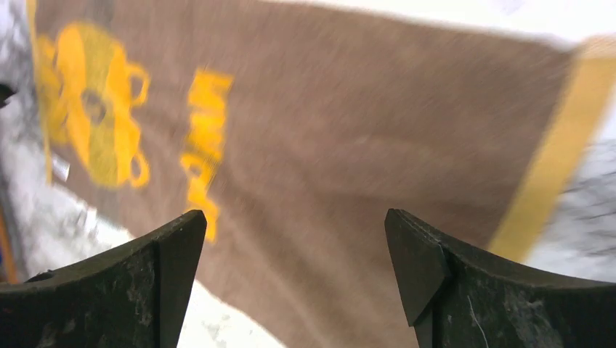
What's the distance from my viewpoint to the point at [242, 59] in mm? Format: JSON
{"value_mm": 210}
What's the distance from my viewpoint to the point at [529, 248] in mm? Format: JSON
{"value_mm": 147}
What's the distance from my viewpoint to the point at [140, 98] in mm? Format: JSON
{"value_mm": 274}
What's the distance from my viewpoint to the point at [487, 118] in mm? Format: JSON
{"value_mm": 146}
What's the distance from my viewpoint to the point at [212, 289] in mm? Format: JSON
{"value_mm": 278}
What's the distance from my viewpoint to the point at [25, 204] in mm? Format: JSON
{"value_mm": 474}
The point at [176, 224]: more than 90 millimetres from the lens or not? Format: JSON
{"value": true}
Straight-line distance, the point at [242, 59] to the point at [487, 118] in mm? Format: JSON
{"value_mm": 151}
